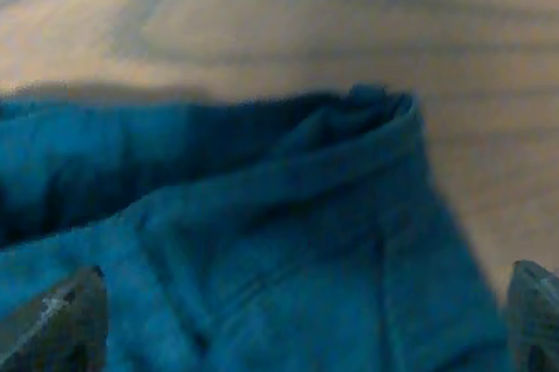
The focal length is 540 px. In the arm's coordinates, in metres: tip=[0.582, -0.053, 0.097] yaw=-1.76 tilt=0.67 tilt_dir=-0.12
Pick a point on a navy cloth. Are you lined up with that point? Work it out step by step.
Navy cloth: at (253, 213)
Spot straight below the gripper: (318, 277)
Gap right in the image ~ -0.022 m
Gap up in the image ~ 0.020 m
Image right, in the arm's axes = (cos(yaw), sin(yaw)) = (cos(-1.76), sin(-1.76)) = (-0.188, -0.982)
Image up, in the arm's axes = (-sin(yaw), cos(yaw)) = (0.982, -0.188)
Move = gap right * image right + gap up * image up = -0.022 * (-0.188, -0.982) + 0.020 * (0.982, -0.188) = (0.024, 0.018) m
New position = tip + move = (0.582, -0.053) + (0.024, 0.018) = (0.606, -0.035) m
Length of the move = sqrt(0.024**2 + 0.018**2) = 0.030 m
Lined up (within 0.02 m)? 0.030 >= 0.02, so no
